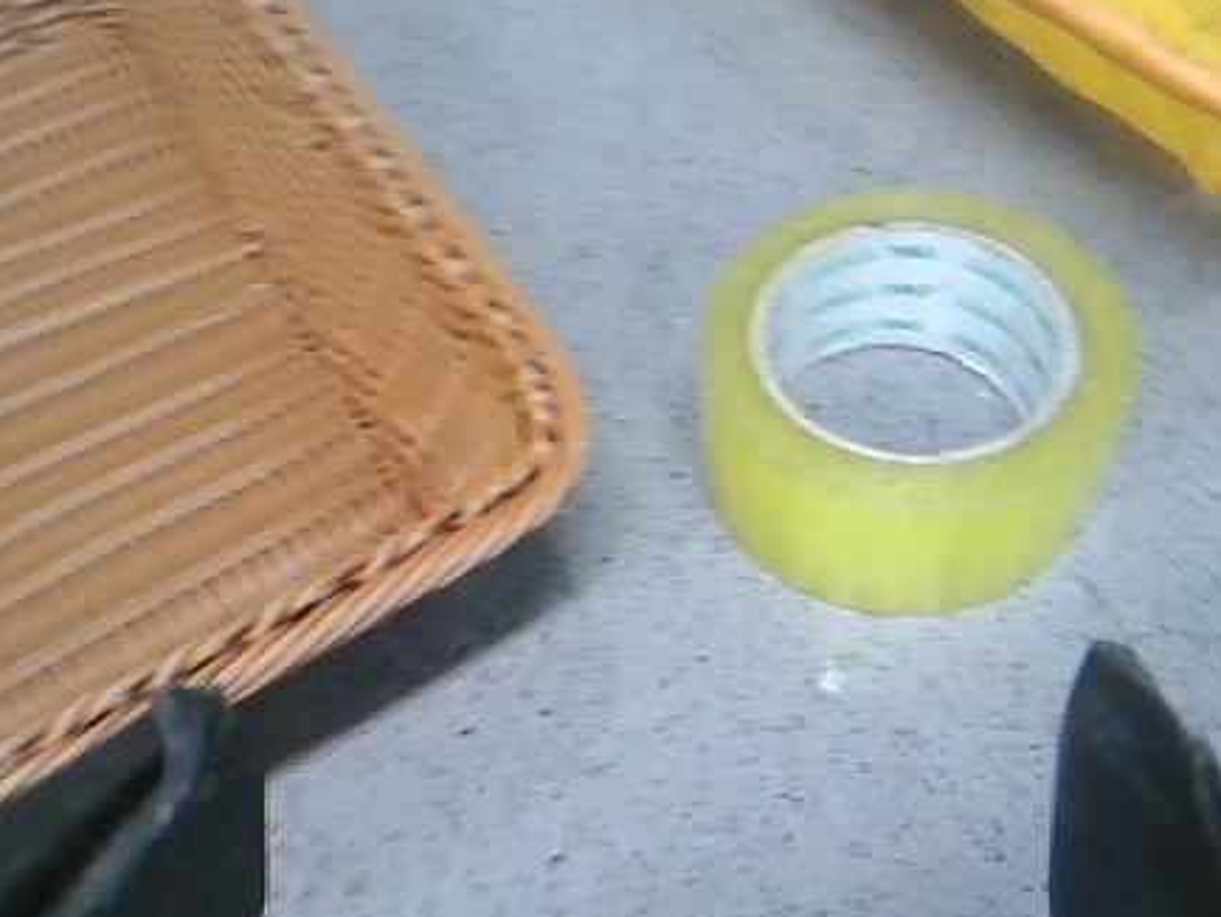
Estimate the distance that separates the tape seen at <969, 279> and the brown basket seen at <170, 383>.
About 22.4 centimetres.
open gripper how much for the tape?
Roughly 10.2 centimetres.
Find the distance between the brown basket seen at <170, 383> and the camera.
Close to 38.8 centimetres.
